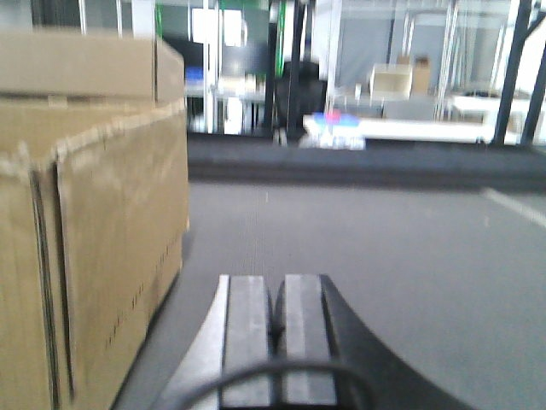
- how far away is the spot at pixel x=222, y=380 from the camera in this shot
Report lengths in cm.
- The depth is 7.1 centimetres.
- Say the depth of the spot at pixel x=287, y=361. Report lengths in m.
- I'd say 0.076 metres.
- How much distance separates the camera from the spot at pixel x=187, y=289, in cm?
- 47.6 centimetres, roughly.
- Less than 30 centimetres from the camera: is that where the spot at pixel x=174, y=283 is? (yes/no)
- No
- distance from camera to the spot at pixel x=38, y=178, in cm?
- Somewhere near 19.2 centimetres.
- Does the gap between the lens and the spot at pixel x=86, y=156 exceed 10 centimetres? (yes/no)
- Yes
